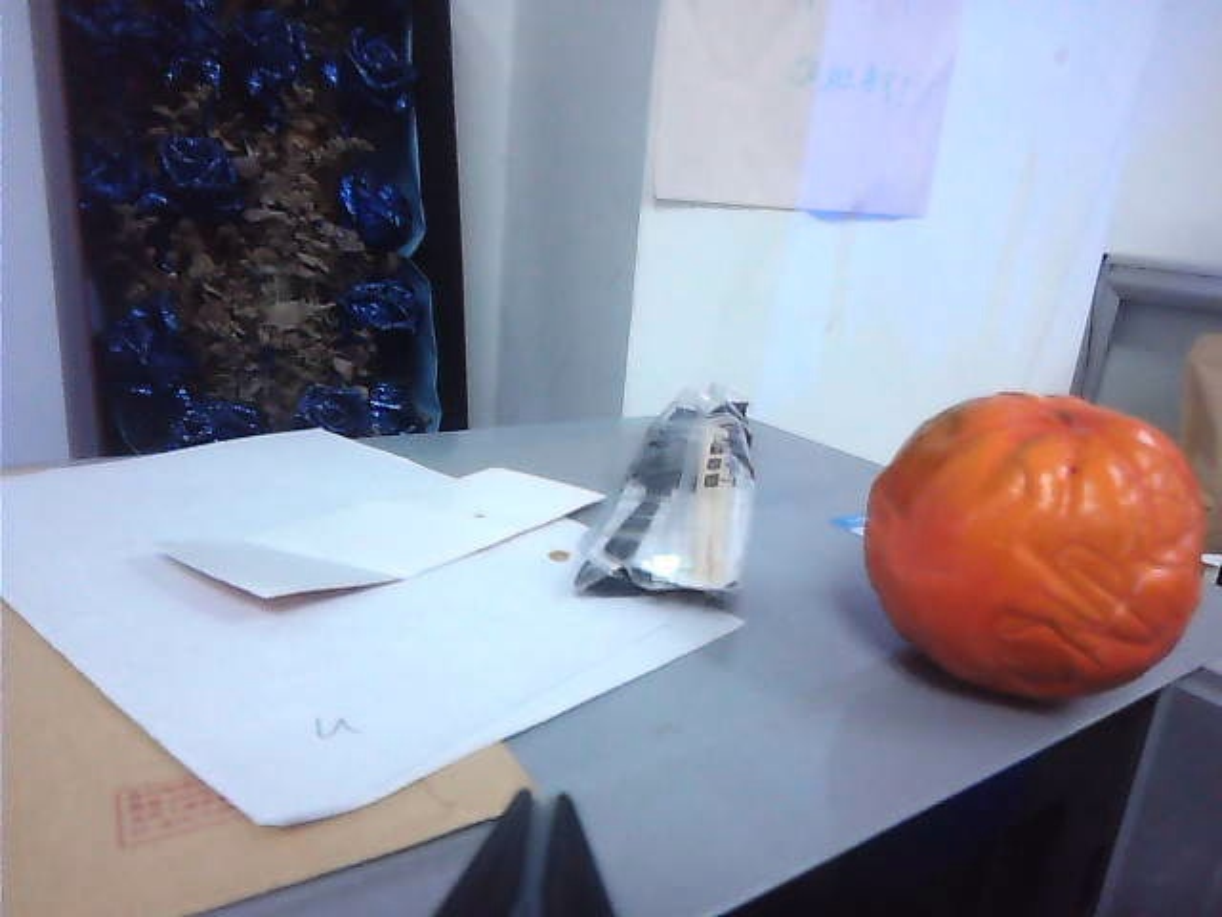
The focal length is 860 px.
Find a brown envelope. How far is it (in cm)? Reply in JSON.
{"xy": [134, 822], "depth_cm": 14.3}
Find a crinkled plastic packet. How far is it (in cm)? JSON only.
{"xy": [673, 497], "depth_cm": 30.6}
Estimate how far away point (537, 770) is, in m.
0.169
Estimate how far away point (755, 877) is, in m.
0.149
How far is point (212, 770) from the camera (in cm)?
15.6
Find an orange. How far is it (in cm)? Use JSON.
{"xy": [1037, 545], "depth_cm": 18.7}
